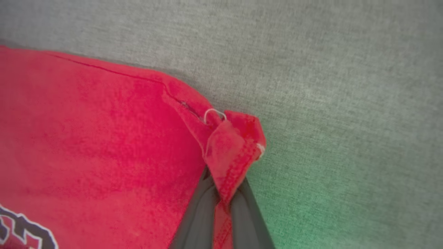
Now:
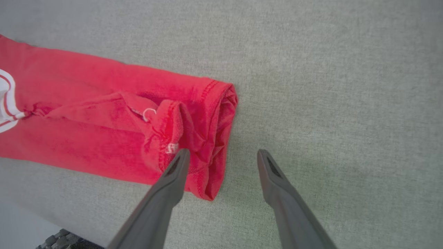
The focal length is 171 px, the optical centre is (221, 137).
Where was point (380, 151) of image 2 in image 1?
out of view
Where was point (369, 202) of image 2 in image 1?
out of view
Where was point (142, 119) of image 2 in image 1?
moved
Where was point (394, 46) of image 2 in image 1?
out of view
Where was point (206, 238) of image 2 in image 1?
out of view
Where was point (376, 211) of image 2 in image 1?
out of view
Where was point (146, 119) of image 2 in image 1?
moved
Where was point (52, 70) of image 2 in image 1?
out of view
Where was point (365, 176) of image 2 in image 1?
out of view
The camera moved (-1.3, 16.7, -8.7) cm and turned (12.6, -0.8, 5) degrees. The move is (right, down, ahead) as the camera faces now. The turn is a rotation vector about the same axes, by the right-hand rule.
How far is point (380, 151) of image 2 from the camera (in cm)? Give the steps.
Same point in image 1: out of view, so can't triangulate
Estimated depth: about 13.8 cm
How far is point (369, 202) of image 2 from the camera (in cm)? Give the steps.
Same point in image 1: out of view, so can't triangulate
Estimated depth: about 13.6 cm
